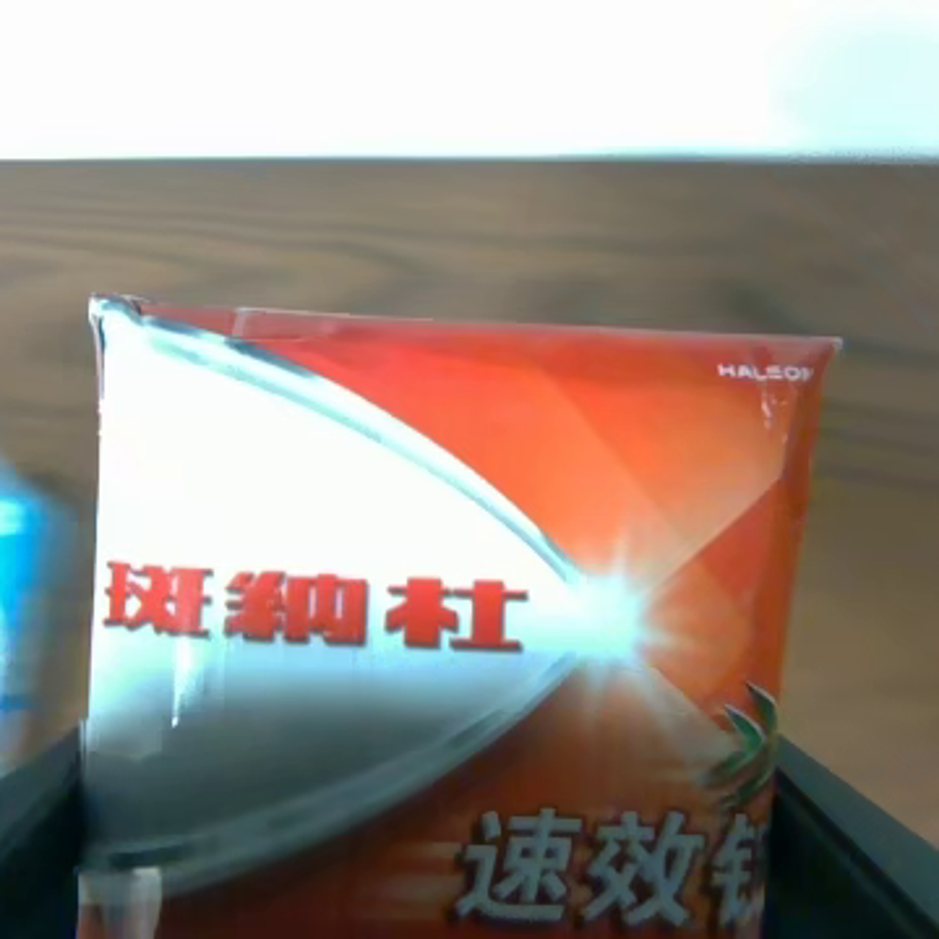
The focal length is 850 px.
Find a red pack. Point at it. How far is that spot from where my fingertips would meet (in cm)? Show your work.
Where the fingertips would meet: pixel (423, 777), depth ≈ 9.5 cm
Red pack: pixel (452, 520), depth ≈ 7.4 cm
Ahead = object depth - fingertip depth = 7.4 - 9.5 = -2.1 cm
Right of the fingertips ≈ 0.3 cm
Down from the fingertips ≈ -3.0 cm
Total distance = √(ahead² + right² + down²) = √((-2.1)² + 0.3² + (-3.0)²) = 3.7 cm
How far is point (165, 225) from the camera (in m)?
0.414
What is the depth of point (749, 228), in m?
0.369
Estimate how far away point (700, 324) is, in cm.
35.7
